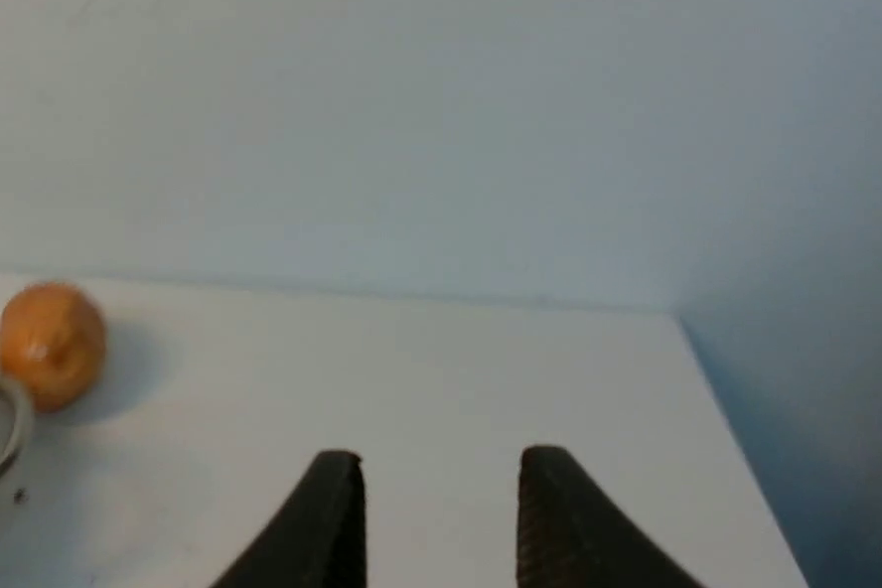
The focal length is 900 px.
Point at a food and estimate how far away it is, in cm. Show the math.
Pixel: (53, 332)
Edges: (12, 298), (91, 385)
Size in the image = √((91 − 12)² + (385 − 298)²) = 118 px
Real size ≈ 7.4 cm
Depth = focal length × real size ÷ size in the image = 900 × 7.4 ÷ 118 = 56.4 cm
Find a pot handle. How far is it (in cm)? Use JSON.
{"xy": [4, 389], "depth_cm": 47.3}
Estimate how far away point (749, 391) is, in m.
0.78
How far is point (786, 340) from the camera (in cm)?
74.9
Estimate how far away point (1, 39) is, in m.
0.59
